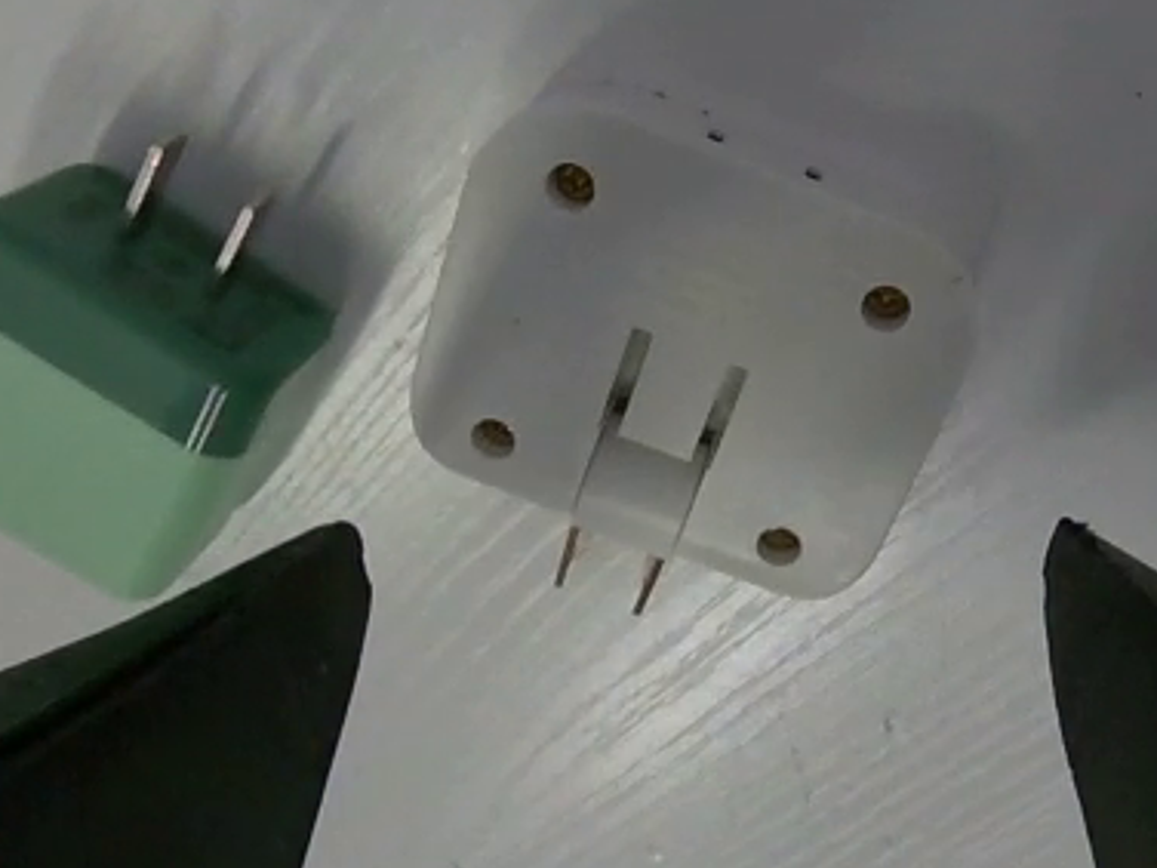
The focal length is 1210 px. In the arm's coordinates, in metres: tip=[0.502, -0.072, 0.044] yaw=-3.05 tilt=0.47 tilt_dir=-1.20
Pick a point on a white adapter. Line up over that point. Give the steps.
White adapter: at (700, 333)
Where the gripper would land: (710, 518)
Gap right in the image ≈ -0.002 m
Gap up in the image ≈ 0.025 m
Image right, in the arm's axes = (cos(yaw), sin(yaw)) = (cos(-3.05), sin(-3.05)) = (-0.996, -0.091)
Image up, in the arm's axes = (-sin(yaw), cos(yaw)) = (0.091, -0.996)
Move = gap right × image right + gap up × image up = -0.002 × (-0.996, -0.091) + 0.025 × (0.091, -0.996) = (0.004, -0.025) m
Target = tip + move = (0.502, -0.072) + (0.004, -0.025) = (0.506, -0.097) m
Length of the move = √(0.004² + (-0.025)²) = 0.025 m
Lined up already (within 0.02 m)? 0.025 ≥ 0.02, so no
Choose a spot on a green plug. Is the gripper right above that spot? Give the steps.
Green plug: at (112, 358)
Where the gripper would land: (710, 518)
Gap right in the image ≈ -0.072 m
Gap up in the image ≈ 0.024 m
Image right, in the arm's axes = (cos(yaw), sin(yaw)) = (cos(-3.05), sin(-3.05)) = (-0.996, -0.091)
Image up, in the arm's axes = (-sin(yaw), cos(yaw)) = (0.091, -0.996)
Move = gap right × image right + gap up × image up = -0.072 × (-0.996, -0.091) + 0.024 × (0.091, -0.996) = (0.074, -0.017) m
Target = tip + move = (0.502, -0.072) + (0.074, -0.017) = (0.576, -0.089) m
Length of the move = √(0.074² + (-0.017)²) = 0.076 m
Lined up (within 0.02 m)? 0.076 ≥ 0.02, so no
